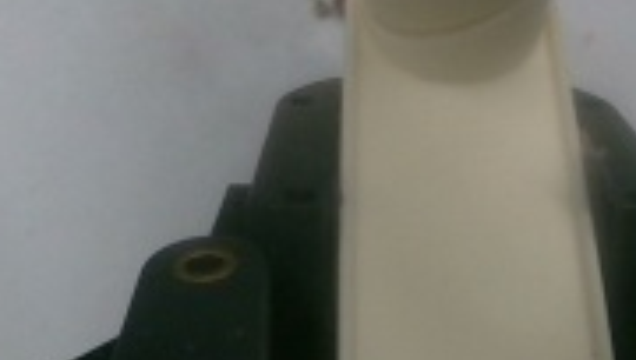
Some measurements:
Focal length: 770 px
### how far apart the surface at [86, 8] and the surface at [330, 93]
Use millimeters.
137 millimeters.

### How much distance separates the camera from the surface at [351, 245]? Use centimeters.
8.4 centimeters.

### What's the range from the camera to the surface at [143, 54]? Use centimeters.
21.5 centimeters.

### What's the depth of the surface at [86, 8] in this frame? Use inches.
8.8 inches.

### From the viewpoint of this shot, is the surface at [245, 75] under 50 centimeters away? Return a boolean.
True

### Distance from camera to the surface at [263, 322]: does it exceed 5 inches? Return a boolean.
False

